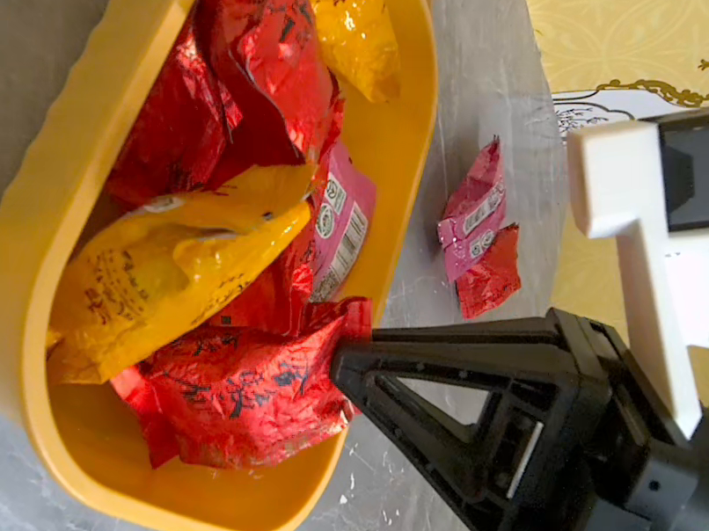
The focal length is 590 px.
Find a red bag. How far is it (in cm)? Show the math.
Position in the image: (237, 400)
Endpoints: (238, 329), (262, 465)
Size in the image = √((262 − 238)² + (465 − 329)²) = 138 px
Physical size ≈ 5.4 cm
Distance from the camera = focal length × physical size / size in the image = 590 × 5.4 / 138 = 23.1 cm
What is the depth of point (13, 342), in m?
0.14
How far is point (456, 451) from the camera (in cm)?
21.2
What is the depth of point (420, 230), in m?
0.47
